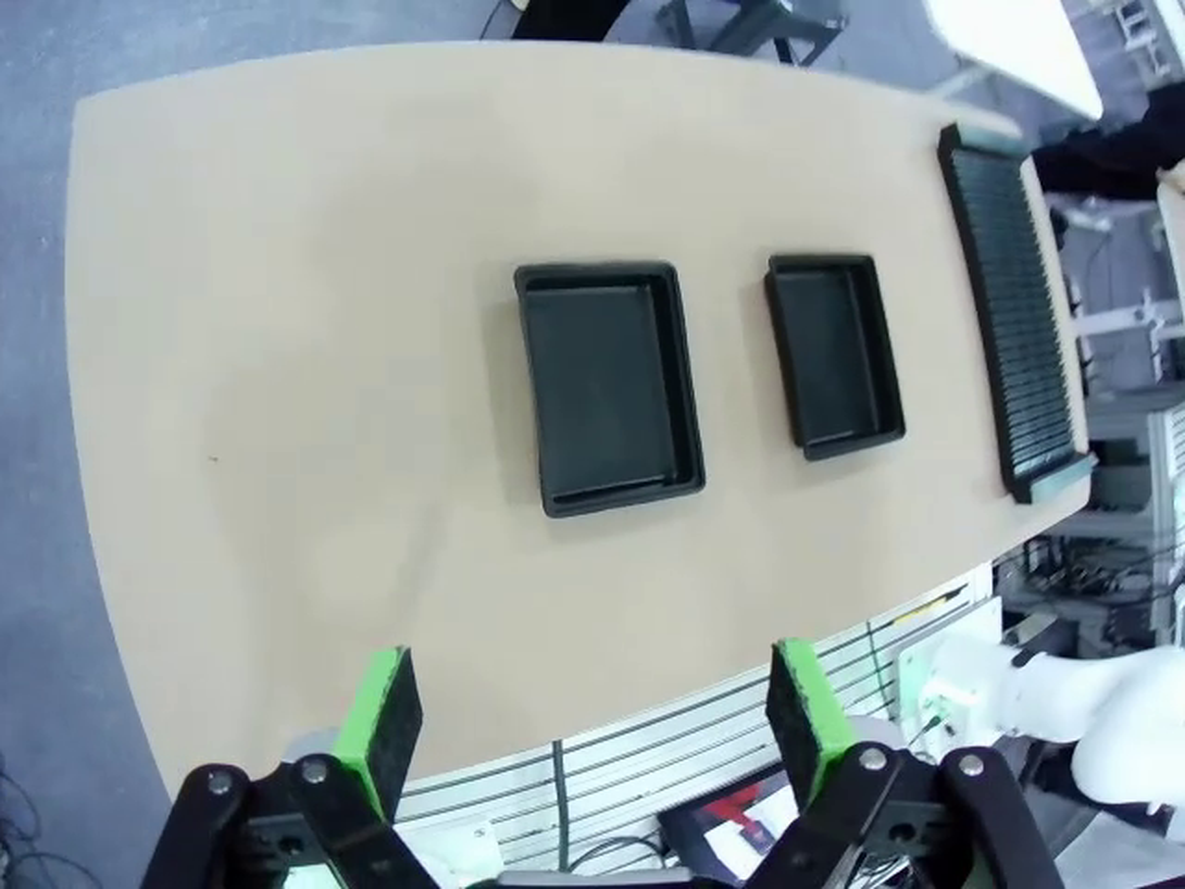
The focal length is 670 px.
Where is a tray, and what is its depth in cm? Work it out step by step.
Pixel: (602, 325)
Opposite edges: (596, 265), (625, 504)
Size in pixels = √((625 − 596)² + (504 − 265)²) = 241 px
Real size ≈ 18.9 cm
Distance from the camera = focal length × real size ÷ size in pixels = 670 × 18.9 ÷ 241 = 52.5 cm
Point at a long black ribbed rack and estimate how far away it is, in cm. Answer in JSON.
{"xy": [982, 162], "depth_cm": 70.9}
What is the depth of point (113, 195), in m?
0.397
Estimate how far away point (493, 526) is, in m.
0.508
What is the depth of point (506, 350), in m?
0.513
